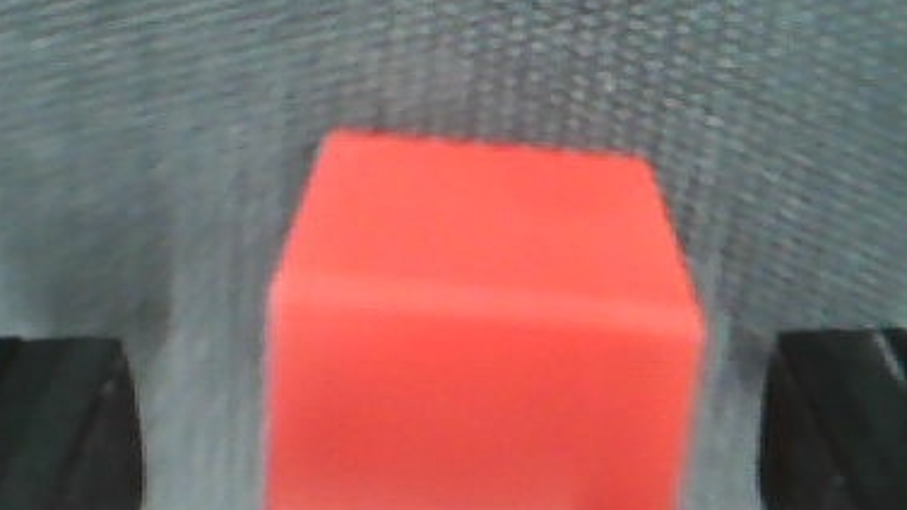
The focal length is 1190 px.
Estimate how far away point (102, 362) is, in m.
0.105
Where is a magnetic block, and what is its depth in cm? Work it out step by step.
Location: (487, 321)
Opposite edges: (267, 381), (689, 420)
Span in pixels = sqrt((689 - 267)^2 + (420 - 381)^2) = 424 px
True span: about 3.1 cm
Depth = focal length * true span / span in pixels = 1190 * 3.1 / 424 = 8.7 cm
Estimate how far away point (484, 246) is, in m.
0.092
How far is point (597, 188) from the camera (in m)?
0.103
